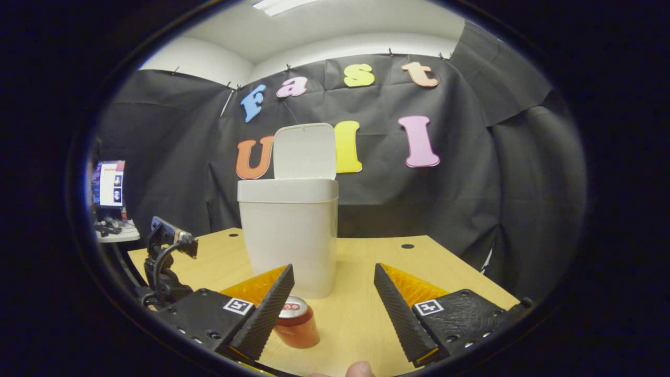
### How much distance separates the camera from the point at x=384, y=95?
741 millimeters

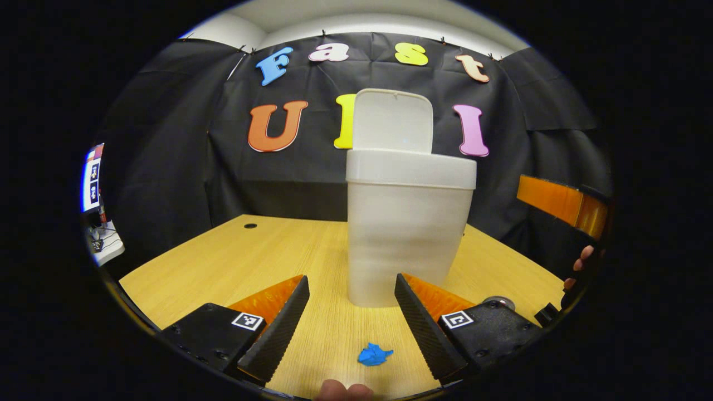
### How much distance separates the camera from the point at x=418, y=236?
212 millimeters

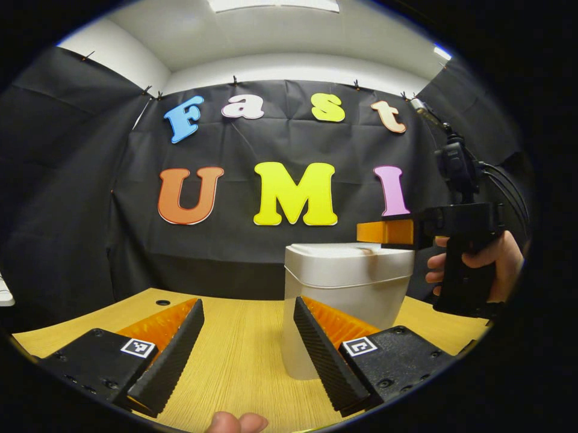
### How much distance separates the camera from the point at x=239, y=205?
713 millimeters

